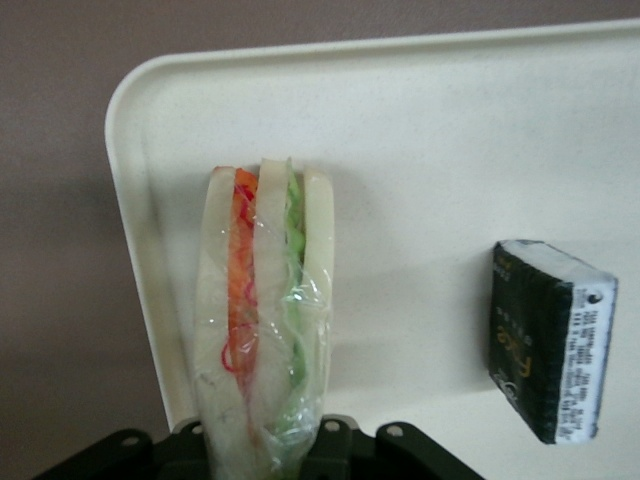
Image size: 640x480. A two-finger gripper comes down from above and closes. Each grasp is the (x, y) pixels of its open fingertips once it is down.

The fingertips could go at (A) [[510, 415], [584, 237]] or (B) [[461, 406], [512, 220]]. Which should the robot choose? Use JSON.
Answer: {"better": "A", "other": "slips"}

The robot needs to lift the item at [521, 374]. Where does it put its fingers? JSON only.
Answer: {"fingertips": [[509, 416], [558, 230]]}

